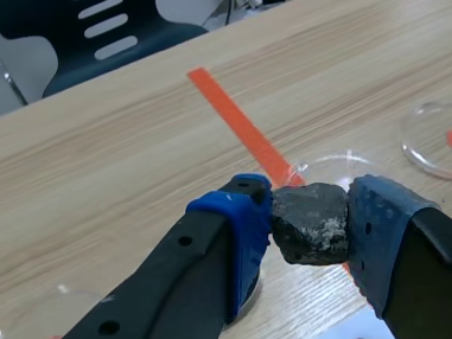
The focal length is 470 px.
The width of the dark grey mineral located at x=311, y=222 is 0.02m.
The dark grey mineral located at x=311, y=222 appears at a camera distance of 0.14m.
